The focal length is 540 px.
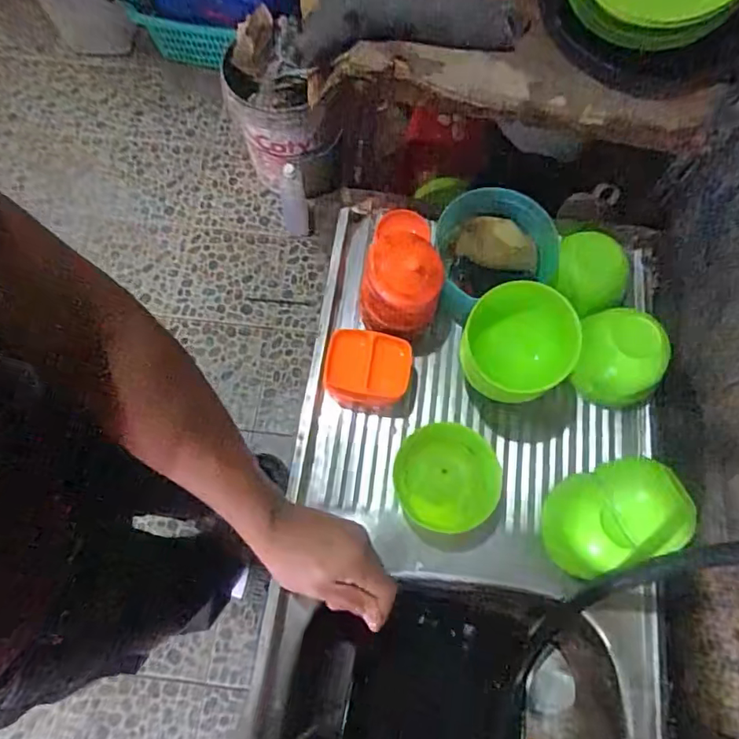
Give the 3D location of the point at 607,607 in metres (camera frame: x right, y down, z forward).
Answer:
(0.254, 0.254, 0.573)

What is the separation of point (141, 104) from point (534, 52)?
157.0 centimetres

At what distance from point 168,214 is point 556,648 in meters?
1.526

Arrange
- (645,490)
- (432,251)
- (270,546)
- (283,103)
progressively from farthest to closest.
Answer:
(283,103), (432,251), (645,490), (270,546)

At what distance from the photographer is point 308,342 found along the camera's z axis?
147.4cm

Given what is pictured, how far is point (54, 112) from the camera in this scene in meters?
1.747

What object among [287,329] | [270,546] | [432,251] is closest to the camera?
[270,546]

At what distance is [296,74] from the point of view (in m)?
1.342

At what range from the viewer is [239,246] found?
61.02 inches

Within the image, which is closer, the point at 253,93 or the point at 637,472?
the point at 637,472

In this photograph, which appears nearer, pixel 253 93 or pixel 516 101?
pixel 516 101

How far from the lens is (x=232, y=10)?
151.1 centimetres

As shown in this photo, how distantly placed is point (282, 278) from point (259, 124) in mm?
403

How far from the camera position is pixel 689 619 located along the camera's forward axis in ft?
1.704

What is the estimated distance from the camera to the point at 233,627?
4.072 feet

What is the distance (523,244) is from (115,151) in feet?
5.055

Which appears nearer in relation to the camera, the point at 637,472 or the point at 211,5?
the point at 637,472

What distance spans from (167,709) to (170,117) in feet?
5.426

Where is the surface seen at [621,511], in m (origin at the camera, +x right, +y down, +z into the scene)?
(0.247, 0.139, 0.526)

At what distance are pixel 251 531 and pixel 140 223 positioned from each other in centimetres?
140.6

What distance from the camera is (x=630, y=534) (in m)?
0.514

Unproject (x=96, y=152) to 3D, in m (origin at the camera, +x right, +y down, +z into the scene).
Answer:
(-0.868, -0.691, 1.706)

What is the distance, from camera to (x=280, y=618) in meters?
0.558
